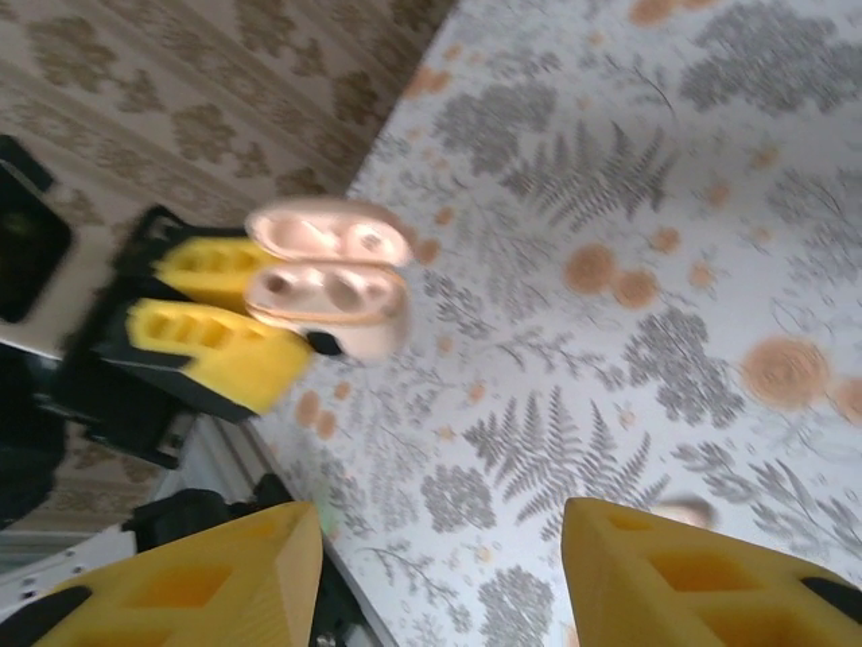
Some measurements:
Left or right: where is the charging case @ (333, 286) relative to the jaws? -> left
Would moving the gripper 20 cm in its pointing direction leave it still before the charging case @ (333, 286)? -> no
